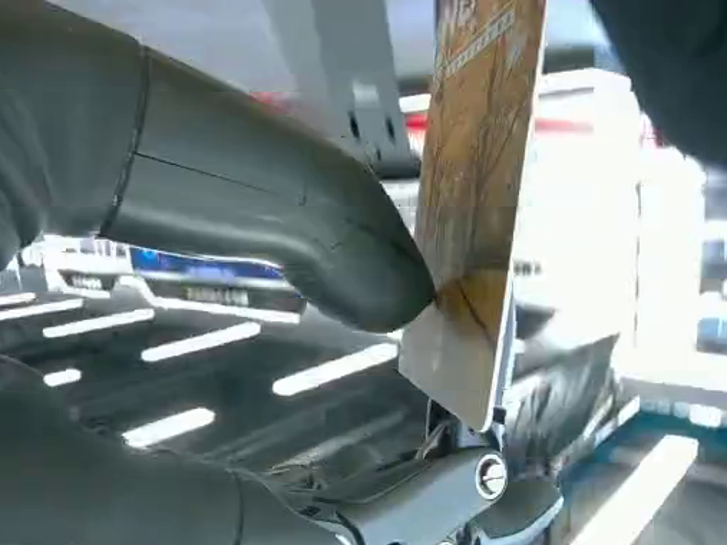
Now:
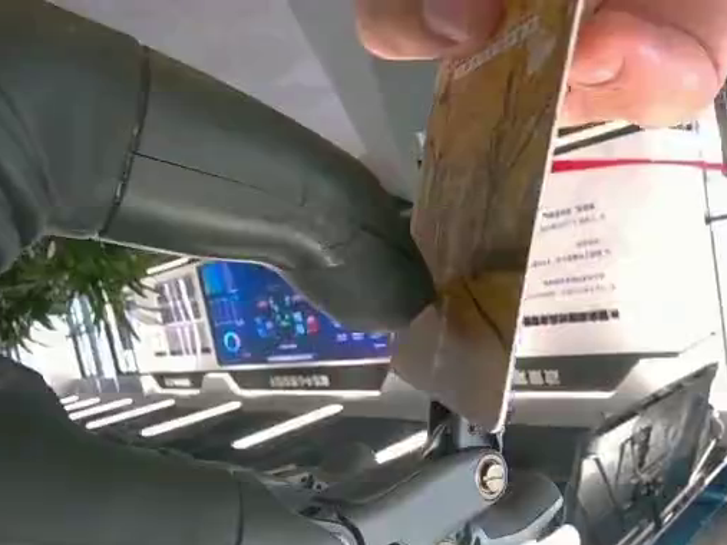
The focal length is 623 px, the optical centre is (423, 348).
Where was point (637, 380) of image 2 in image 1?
[547, 338]
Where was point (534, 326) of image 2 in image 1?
hidden
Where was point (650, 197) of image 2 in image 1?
[587, 158]
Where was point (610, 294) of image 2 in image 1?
[536, 249]
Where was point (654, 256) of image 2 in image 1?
[583, 217]
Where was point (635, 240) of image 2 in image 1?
[567, 199]
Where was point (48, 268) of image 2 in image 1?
out of view
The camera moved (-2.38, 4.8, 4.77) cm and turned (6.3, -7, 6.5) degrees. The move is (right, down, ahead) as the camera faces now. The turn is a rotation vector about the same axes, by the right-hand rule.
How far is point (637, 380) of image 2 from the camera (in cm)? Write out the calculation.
Match in image 1: (547, 338)
Lens distortion: small
With the camera's turn undone = (547, 338) rotated by (-6.3, 7, -6.5) degrees = (631, 388)
Parallax in y = 388 - 380 = 8 px, too small to triangulate
Estimated depth ~ 569.8 cm
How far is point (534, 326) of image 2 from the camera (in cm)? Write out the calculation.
Match in image 1: hidden, so can't triangulate
Estimated depth ~ 623.5 cm
